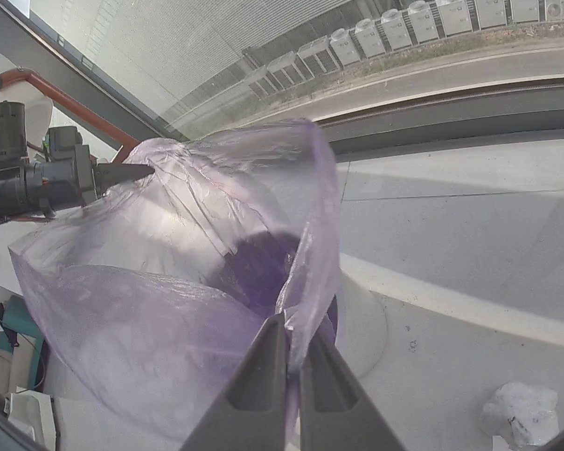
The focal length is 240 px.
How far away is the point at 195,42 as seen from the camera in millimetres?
471

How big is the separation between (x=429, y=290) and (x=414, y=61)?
1.404ft

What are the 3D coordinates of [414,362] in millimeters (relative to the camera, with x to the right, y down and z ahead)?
(206, 224, 331)

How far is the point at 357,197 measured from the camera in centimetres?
52.6

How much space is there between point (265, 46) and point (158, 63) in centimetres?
35.6

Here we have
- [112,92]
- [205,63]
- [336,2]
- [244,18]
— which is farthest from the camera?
[112,92]

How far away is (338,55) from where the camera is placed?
413 mm

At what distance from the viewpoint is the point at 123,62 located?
0.582 m

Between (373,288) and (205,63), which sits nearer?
(373,288)

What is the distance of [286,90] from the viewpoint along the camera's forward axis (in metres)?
0.550

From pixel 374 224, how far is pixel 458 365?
296mm

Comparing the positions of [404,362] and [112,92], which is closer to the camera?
[404,362]

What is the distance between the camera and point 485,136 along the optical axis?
37.5 cm

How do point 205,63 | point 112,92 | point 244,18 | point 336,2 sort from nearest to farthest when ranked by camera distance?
point 336,2, point 244,18, point 205,63, point 112,92

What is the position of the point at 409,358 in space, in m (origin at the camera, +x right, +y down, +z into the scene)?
(0.200, 0.220, 0.339)

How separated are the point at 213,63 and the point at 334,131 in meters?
0.362

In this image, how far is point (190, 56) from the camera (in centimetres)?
51.7

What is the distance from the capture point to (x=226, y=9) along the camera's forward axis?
0.375 metres

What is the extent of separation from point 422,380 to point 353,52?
60.0cm

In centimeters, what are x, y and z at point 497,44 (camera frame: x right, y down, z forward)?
(38.1, -30.7, 25.5)

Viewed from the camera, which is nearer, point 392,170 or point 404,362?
point 404,362

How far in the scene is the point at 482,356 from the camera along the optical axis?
27.0cm

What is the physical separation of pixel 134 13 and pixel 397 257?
2.703ft
